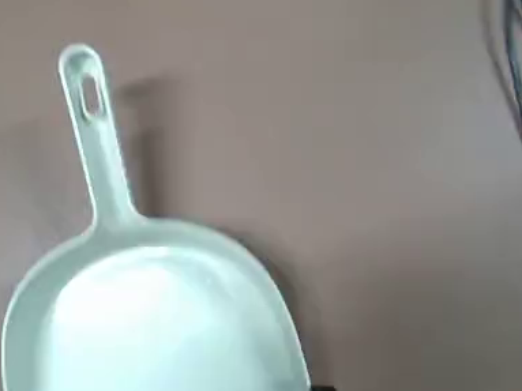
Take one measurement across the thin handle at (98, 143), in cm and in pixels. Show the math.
Actual size ≈ 13.1 cm
Edges: (77, 44), (116, 225)
Apparent size = √((116 − 77)² + (225 − 44)²) = 185 px
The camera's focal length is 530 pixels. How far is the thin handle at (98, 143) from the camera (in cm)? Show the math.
Depth = focal length × actual size ÷ apparent size = 530 × 13.1 ÷ 185 = 37.5 cm
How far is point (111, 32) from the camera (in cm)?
45.9
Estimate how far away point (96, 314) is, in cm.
43.6
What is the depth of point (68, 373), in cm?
43.3
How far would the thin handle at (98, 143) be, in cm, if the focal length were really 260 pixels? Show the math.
Depth = focal length × actual size ÷ apparent size = 260 × 13.1 ÷ 185 = 18.4 cm
